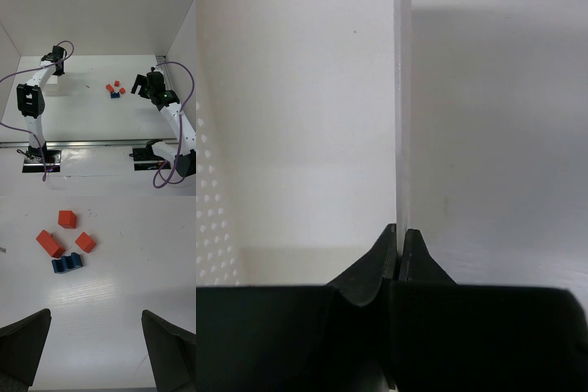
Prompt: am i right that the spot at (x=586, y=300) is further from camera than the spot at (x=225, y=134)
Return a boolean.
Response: True

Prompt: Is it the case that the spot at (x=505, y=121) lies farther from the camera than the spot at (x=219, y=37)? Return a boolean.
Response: True

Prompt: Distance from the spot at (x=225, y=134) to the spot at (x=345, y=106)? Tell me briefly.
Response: It comes to 3.2 inches.

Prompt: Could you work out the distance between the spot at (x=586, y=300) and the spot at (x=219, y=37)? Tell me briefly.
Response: My estimate is 12.8 inches.

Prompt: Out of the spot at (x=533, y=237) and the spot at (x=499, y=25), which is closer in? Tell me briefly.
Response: The spot at (x=499, y=25), I think.

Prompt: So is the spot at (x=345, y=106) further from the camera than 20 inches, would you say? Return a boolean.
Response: False

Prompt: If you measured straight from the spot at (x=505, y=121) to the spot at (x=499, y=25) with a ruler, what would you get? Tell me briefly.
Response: Approximately 2.5 inches.

